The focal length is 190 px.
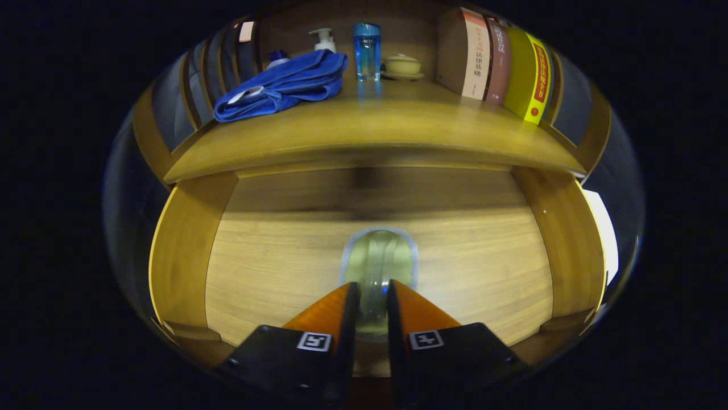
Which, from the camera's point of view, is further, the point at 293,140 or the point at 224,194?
the point at 224,194

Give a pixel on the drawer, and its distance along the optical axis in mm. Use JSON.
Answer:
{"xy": [284, 267], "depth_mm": 191}

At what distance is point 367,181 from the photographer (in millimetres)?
261

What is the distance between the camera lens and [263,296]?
168mm

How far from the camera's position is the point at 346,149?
118mm

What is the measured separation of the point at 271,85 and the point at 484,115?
0.257 metres

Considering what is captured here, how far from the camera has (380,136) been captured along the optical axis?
12.0cm

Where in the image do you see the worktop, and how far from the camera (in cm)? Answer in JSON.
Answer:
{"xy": [398, 131], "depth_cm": 12.5}

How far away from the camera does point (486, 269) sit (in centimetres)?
18.0

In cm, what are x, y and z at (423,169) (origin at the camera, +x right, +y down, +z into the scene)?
(8.4, -7.7, 27.3)

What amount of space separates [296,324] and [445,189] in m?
0.251

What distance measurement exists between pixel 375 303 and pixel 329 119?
0.182 meters

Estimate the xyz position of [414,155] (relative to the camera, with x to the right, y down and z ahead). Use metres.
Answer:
(0.031, -0.046, 0.120)

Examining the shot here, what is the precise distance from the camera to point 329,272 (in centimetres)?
18.9

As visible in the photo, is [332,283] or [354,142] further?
[332,283]

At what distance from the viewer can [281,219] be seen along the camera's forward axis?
23.0cm

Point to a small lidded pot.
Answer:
(401, 65)

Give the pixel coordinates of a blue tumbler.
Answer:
[367, 51]

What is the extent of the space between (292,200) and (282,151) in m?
0.142

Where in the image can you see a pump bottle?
[324,39]

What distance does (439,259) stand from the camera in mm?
191

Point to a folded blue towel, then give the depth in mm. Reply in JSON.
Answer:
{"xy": [284, 85], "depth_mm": 146}

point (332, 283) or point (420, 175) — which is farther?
point (420, 175)
